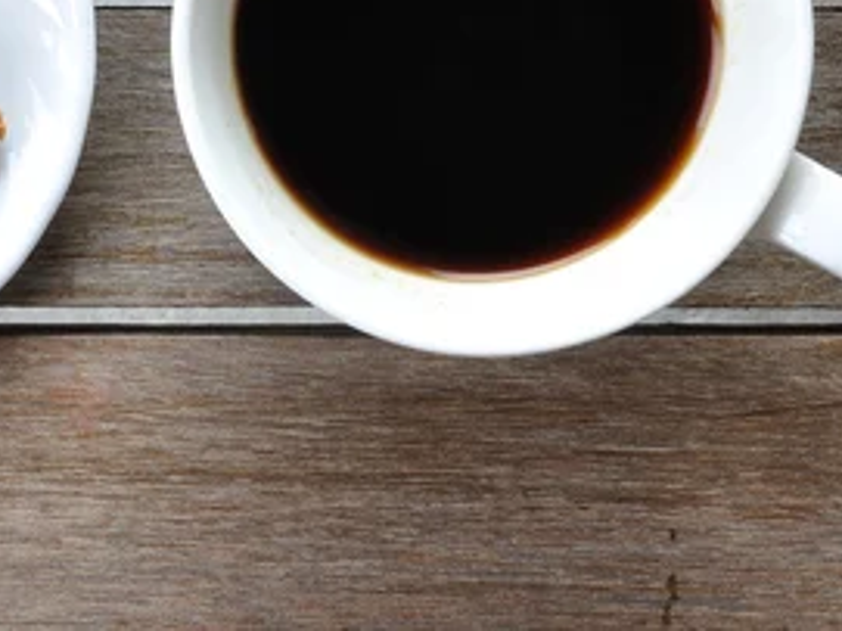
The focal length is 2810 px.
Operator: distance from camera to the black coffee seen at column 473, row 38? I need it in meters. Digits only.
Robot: 0.436
